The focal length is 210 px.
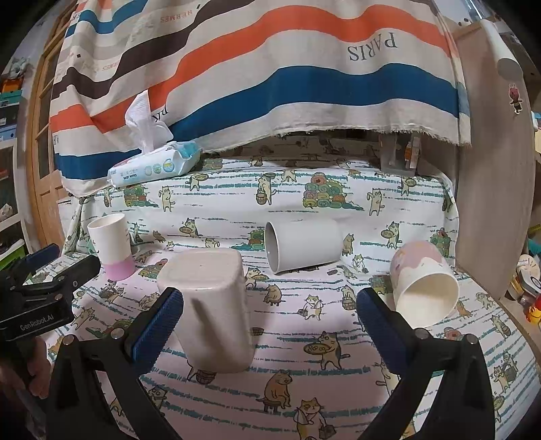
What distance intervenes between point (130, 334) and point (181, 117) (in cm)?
46.2

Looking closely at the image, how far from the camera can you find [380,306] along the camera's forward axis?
0.084 meters

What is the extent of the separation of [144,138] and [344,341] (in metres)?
0.495

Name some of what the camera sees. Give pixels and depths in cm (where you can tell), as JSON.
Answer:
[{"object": "pink-and-cream cup", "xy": [423, 284], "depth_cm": 20.9}, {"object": "grey cup", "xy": [301, 245], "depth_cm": 29.3}, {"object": "wooden board", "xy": [490, 186]}, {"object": "beige squarish cup", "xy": [210, 305], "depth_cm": 13.1}]

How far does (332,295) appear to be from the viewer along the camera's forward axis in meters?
0.259

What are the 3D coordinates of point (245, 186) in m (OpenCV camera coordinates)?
(-0.043, -0.072, 0.351)

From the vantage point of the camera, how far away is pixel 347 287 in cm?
26.9

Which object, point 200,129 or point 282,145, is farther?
point 282,145

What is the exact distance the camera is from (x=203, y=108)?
36.0cm

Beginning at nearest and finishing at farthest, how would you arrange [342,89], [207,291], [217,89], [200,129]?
1. [207,291]
2. [342,89]
3. [217,89]
4. [200,129]

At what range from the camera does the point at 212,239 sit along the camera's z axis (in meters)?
0.405

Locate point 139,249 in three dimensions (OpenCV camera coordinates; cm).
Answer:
(-29.1, 4.9, 39.7)

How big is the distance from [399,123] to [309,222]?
8.51 inches

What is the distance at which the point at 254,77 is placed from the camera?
1.008 ft

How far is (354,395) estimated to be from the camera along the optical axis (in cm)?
12.3

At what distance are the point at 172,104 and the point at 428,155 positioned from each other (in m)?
0.606

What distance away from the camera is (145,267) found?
13.07 inches

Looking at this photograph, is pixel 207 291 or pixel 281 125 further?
pixel 281 125
